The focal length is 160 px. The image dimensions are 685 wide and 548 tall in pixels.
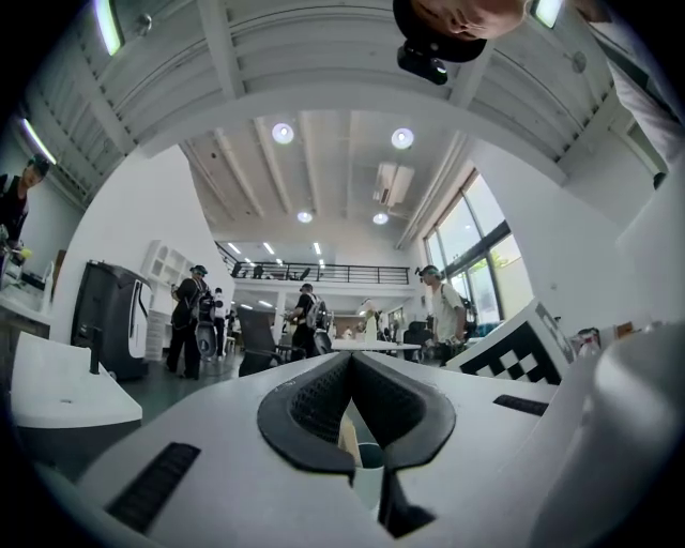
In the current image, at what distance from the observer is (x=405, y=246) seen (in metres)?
6.636

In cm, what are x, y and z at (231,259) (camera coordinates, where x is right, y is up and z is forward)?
(-525.8, 60.8, 658.5)

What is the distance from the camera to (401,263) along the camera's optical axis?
21.146 ft

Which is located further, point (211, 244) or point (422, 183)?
point (422, 183)

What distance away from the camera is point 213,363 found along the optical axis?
243.7 centimetres

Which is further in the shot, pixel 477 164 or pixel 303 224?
pixel 303 224

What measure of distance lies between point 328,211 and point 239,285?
470.6 centimetres

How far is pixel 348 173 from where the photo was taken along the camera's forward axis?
483.5 centimetres

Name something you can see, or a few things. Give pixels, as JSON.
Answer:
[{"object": "toothbrush", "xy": [345, 437]}, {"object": "cup", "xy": [367, 477]}]

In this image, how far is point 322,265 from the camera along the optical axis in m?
6.275

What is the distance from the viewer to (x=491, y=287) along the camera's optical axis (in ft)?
9.059

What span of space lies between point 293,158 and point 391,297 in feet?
19.281

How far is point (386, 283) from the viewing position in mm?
6121

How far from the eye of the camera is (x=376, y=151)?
410.9 cm

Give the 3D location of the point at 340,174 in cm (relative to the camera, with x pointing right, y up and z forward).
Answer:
(-15.2, 334.6, 503.8)

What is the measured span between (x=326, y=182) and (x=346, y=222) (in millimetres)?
1937

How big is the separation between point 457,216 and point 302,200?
18.285ft

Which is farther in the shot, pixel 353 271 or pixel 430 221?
pixel 353 271
